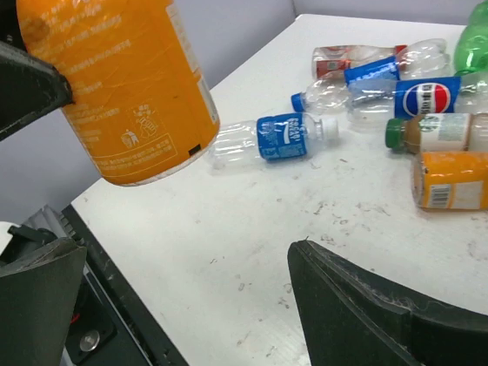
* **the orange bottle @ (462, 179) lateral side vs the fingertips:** Right.
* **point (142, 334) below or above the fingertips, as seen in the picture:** Below.
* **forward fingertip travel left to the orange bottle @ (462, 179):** 18.8 cm.
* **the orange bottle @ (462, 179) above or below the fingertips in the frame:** Above.
